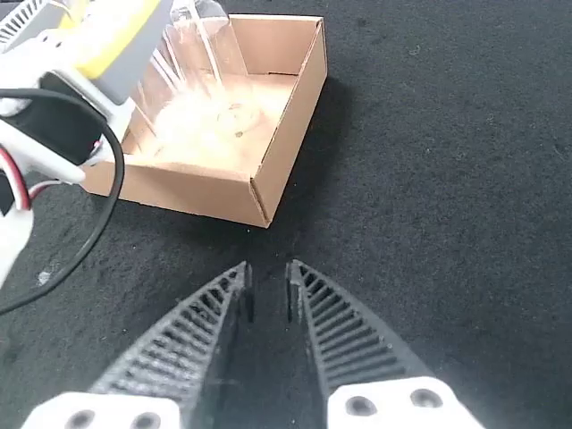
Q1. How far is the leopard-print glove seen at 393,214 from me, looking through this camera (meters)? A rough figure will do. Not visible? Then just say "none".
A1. none

